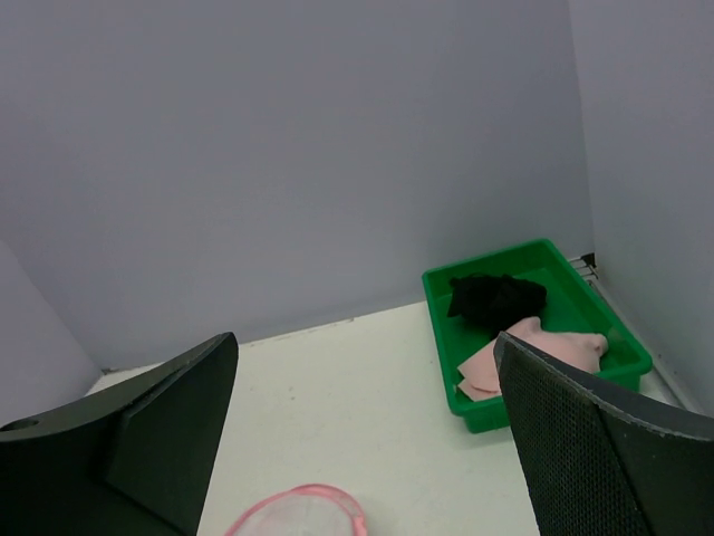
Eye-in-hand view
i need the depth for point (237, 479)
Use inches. 25.2
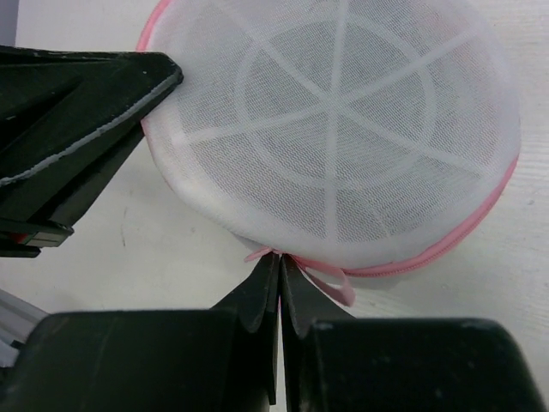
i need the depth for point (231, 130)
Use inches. 5.1
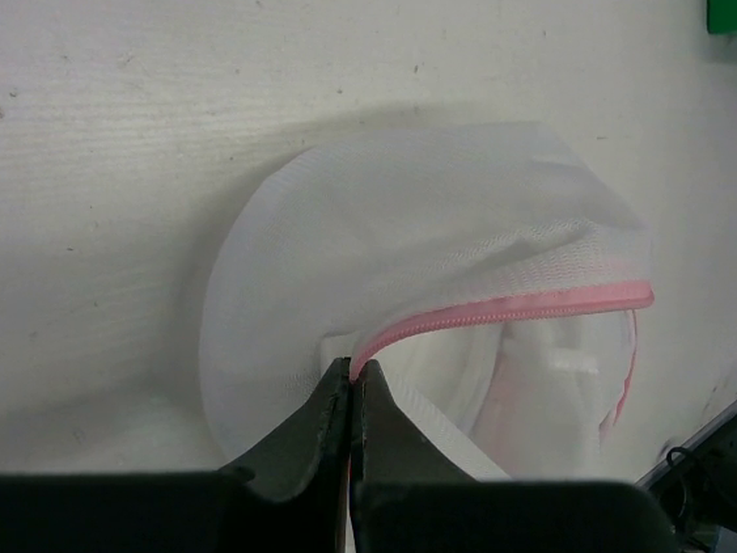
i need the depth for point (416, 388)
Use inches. 9.5
